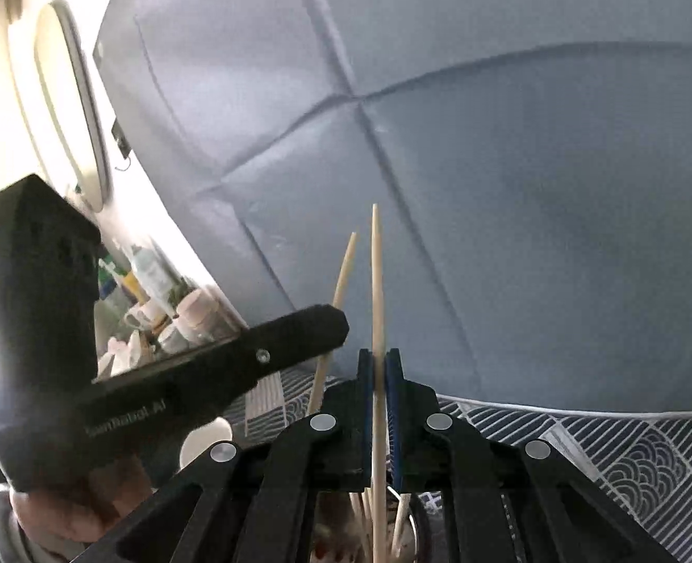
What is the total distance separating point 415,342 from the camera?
293 mm

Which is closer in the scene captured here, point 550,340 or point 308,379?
point 550,340

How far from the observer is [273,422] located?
0.431m

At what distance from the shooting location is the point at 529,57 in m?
0.098

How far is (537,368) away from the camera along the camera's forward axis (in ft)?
0.745

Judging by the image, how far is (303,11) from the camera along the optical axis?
136mm

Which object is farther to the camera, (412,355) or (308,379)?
(308,379)

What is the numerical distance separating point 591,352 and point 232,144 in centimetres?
33.2

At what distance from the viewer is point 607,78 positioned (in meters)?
0.082

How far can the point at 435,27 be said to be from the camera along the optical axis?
0.112 m

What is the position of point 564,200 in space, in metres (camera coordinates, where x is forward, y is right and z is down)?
(0.133, 0.111, -0.042)

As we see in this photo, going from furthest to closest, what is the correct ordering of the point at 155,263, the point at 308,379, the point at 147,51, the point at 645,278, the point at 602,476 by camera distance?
the point at 155,263, the point at 308,379, the point at 147,51, the point at 602,476, the point at 645,278

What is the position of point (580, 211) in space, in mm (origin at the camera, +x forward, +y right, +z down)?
(131, 120, -36)

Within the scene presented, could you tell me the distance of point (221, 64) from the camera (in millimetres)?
191

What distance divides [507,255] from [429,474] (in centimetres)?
14.9

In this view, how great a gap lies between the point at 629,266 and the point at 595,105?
9.3 centimetres

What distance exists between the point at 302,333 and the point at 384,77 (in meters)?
0.134

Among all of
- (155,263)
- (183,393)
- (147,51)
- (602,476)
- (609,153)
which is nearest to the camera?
(183,393)

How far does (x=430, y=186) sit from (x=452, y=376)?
0.204 meters

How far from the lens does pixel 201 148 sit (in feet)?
0.893

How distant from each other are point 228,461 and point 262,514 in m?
0.018

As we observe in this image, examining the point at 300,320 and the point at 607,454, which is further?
the point at 607,454

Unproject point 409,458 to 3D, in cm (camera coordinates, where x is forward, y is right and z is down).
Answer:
(7.0, 1.5, 4.4)
